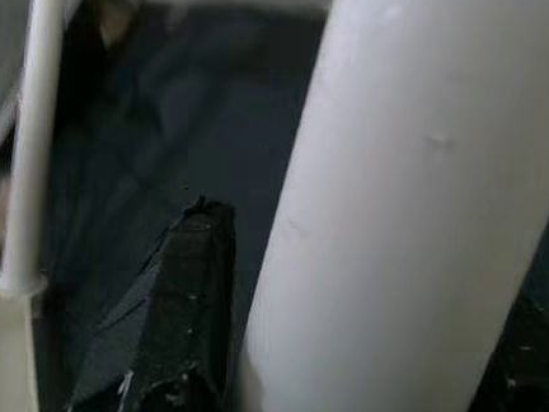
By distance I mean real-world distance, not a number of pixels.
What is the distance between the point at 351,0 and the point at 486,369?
1.87 inches

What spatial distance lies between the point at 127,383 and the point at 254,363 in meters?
0.02

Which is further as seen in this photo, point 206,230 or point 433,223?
point 206,230

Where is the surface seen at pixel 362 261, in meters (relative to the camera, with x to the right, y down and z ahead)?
(0.010, 0.006, 0.058)

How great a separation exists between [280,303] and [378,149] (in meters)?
0.02

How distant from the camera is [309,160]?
6.3 cm

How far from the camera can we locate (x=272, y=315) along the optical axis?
66mm

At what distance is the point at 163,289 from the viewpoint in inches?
2.78

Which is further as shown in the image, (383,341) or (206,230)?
(206,230)

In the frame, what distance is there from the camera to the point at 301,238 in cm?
6.2

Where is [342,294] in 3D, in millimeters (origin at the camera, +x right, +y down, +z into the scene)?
(8, 10, 59)

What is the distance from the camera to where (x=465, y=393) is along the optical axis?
6.4 cm

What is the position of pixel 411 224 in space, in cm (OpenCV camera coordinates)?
(1.5, 0.2, 5.6)

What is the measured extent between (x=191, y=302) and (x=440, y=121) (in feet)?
0.13

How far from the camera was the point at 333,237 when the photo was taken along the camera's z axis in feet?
0.19

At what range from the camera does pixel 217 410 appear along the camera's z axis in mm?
64

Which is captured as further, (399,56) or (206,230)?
(206,230)

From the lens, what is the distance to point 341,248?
0.06m

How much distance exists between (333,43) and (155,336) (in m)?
0.04

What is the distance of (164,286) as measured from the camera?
0.232 ft
